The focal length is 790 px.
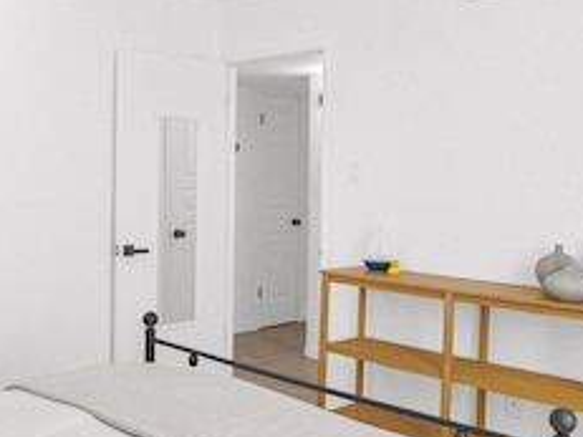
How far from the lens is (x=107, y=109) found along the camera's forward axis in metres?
4.37

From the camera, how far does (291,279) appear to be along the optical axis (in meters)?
7.18

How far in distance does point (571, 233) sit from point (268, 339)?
3.39 m

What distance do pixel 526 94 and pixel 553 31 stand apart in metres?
0.29

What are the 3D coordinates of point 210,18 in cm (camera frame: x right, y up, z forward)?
(-53, 127, 493)

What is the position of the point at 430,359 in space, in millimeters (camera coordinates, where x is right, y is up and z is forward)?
(628, -655, 3818)

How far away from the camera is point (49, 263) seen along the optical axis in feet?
13.5

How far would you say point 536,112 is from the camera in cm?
362

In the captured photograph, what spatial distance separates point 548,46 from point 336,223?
1441mm

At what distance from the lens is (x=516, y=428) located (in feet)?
12.4

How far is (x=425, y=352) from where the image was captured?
3.97 m

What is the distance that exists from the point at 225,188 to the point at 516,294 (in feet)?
6.98

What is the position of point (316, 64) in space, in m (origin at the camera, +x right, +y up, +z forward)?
(0.16, 1.14, 5.78)

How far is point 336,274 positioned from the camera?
397 cm

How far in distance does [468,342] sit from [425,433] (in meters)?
0.47

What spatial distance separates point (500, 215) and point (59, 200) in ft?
7.40

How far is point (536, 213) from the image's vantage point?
3.64 metres

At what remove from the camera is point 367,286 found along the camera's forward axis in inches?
151
